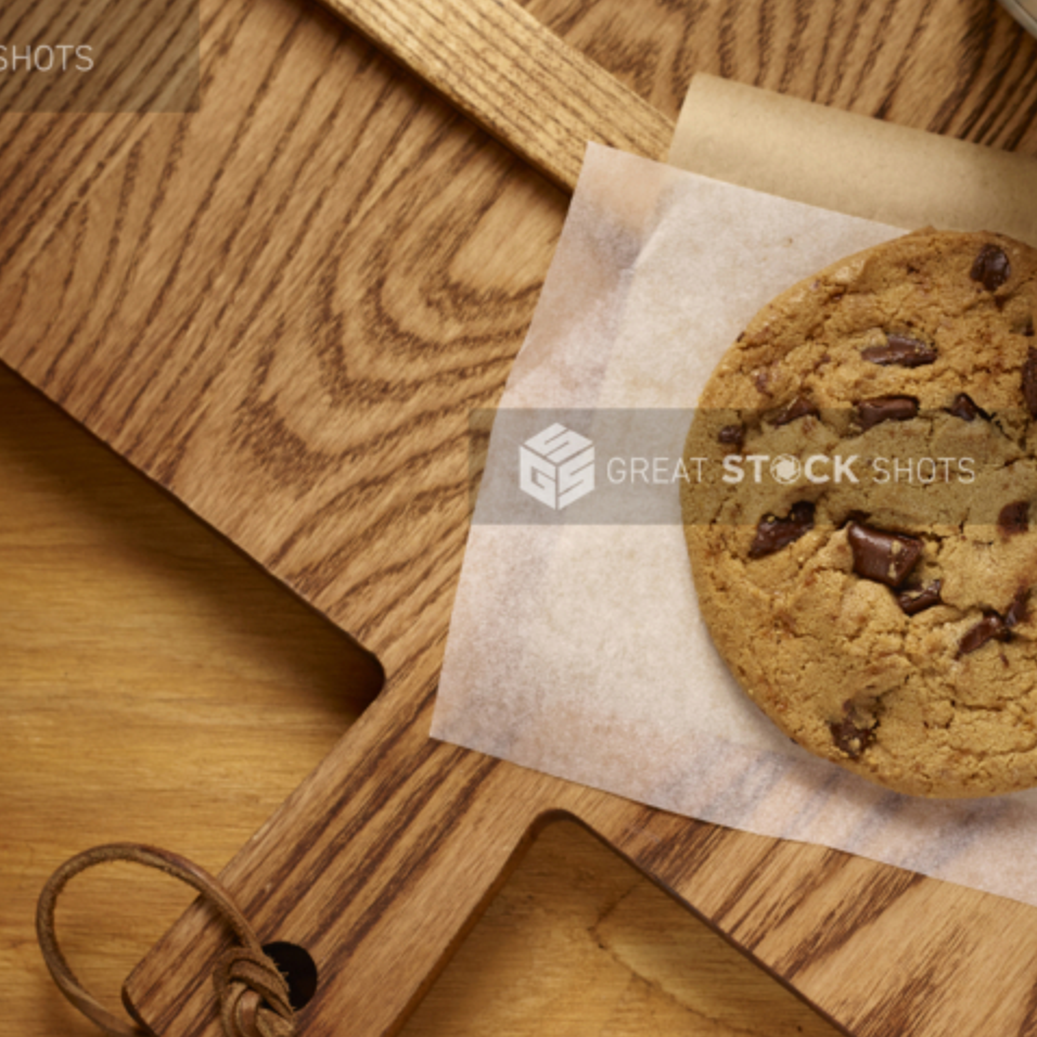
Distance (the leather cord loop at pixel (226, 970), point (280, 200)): 5.2 in
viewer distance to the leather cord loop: 12.5 in
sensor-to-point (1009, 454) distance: 12.6 in
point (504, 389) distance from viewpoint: 13.0 in
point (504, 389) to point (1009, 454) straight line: 3.4 in
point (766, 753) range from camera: 12.8 in
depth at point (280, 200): 13.2 in
